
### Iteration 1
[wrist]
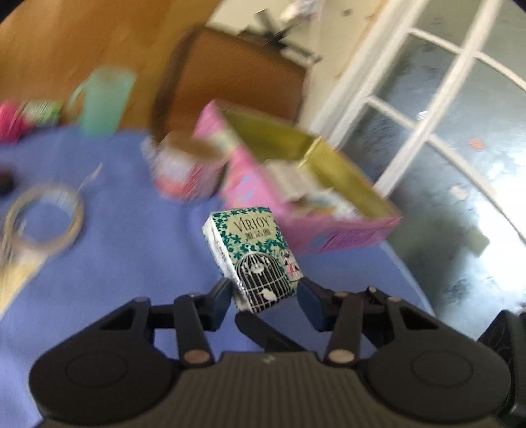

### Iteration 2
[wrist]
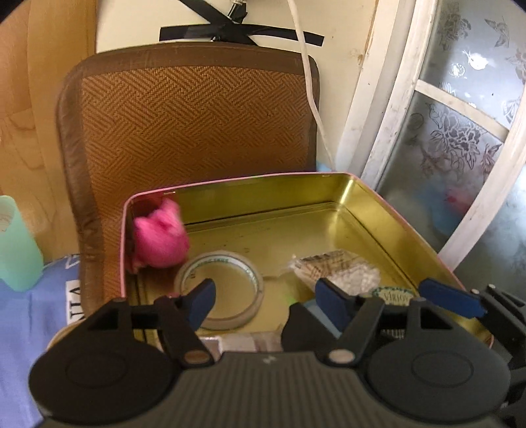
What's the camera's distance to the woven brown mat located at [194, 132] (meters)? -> 0.252 m
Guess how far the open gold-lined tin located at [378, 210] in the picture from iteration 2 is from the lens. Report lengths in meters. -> 0.295 m
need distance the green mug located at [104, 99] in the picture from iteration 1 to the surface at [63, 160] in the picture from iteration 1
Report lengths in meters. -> 0.110 m
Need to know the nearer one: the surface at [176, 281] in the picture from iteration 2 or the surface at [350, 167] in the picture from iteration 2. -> The surface at [176, 281] in the picture from iteration 2
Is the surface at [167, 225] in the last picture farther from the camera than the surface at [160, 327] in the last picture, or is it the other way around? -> The surface at [167, 225] in the last picture
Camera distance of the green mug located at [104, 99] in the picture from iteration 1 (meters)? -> 0.259 m
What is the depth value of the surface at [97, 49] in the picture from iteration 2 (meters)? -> 0.154 m
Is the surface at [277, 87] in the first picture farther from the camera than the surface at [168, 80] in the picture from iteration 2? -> Yep
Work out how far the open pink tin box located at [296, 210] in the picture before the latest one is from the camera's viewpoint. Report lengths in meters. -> 0.227 m
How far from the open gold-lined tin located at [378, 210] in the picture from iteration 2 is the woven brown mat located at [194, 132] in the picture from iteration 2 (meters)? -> 0.244 m
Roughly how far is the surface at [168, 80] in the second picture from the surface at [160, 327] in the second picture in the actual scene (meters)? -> 0.234 m
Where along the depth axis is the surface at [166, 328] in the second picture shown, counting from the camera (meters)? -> 0.072 m
